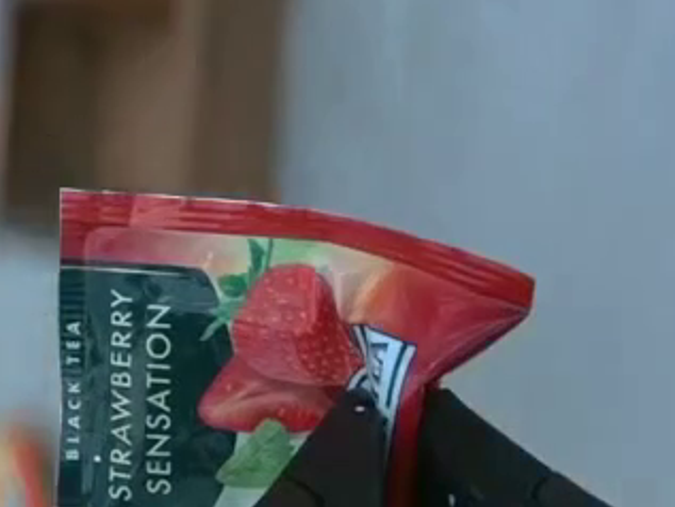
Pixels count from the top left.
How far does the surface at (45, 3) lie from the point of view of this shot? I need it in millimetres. roughly 276mm
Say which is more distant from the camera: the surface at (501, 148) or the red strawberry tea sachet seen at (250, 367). the surface at (501, 148)
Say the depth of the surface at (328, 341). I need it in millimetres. roughly 104mm
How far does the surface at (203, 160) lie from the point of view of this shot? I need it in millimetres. roughly 238mm
